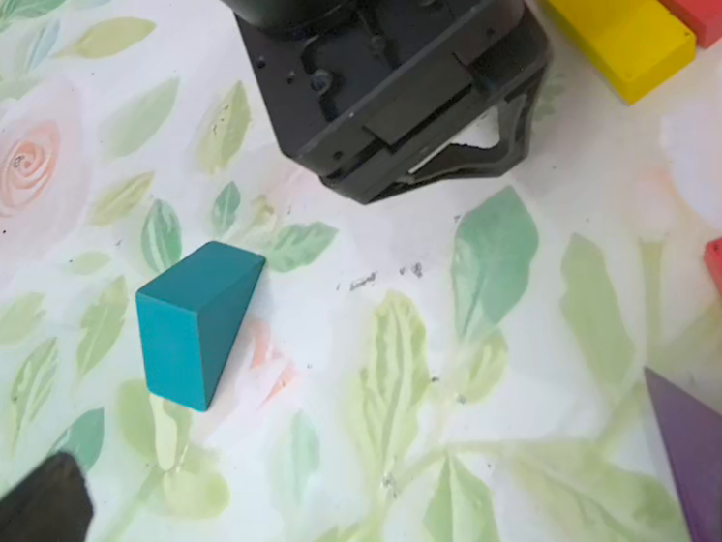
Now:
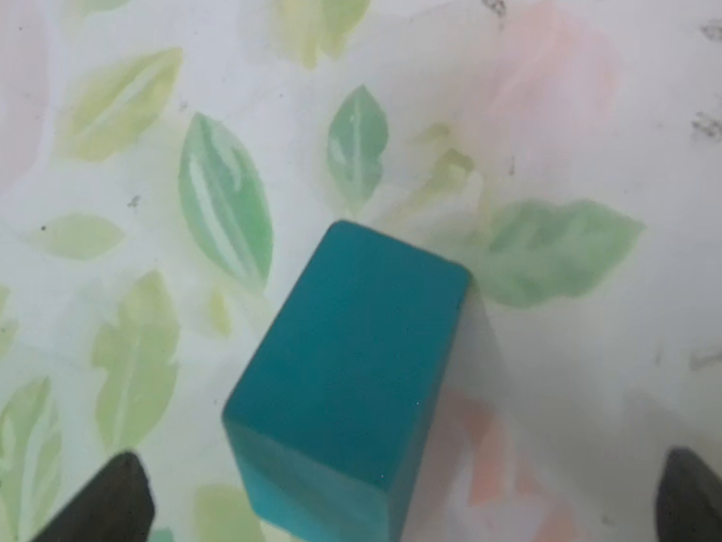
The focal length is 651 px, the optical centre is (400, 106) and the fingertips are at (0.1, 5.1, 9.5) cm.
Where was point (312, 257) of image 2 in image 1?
[193, 249]
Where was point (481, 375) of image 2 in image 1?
[263, 305]
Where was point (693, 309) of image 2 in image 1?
[354, 263]
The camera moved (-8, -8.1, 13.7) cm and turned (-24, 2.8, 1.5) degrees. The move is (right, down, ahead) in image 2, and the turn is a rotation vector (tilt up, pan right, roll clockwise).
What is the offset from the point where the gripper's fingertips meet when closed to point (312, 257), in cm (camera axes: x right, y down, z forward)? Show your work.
Match in image 1: (193, 249)
Lens distortion: small
Corrected for the turn = (193, 249) rotated by (24, -2.8, -1.5) degrees = (158, -22)
Shift in y = -22 - 257 = -279 px
Pixels from centre = -22 - 106 = -128 px
Depth = (focal length × move down - pixels from centre × move ahead) / shift = (651 × (-8.1) - (-128) × 13.7) / (-279) = (-5273.1 - (-1753.6)) / (-279) = -3519.5 / (-279) = 12.6 cm
Right of the camera ≈ -1.7 cm
Down from the camera ≈ 2.7 cm
Offset = (right, down, depth) - fingertips = (-1.7, 2.7, 12.6) - (0.1, 5.1, 9.5) = (-1.8, -2.4, 3.1) cm
If I closed now, would that point be between the fingertips? no
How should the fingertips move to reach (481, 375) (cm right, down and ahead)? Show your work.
Match in image 1: (263, 305)
Lens distortion: small
Corrected for the turn = (263, 305) rotated by (24, -2.8, -1.5) degrees = (236, 30)
Shift in y = 30 - 375 = -345 px
Pixels from centre = 30 - 106 = -76 px
Depth = (focal length × move down - pixels from centre × move ahead) / shift = (651 × (-8.1) - (-76) × 13.7) / (-345) = (-5273.1 - (-1041.2)) / (-345) = -4231.9 / (-345) = 12.3 cm
Right of the camera ≈ 1.5 cm
Down from the camera ≈ 4.7 cm
Offset = (right, down, depth) - fingertips = (1.5, 4.7, 12.3) - (0.1, 5.1, 9.5) = (1.4, -0.4, 2.8) cm
If I closed now, would that point be between the fingertips? no
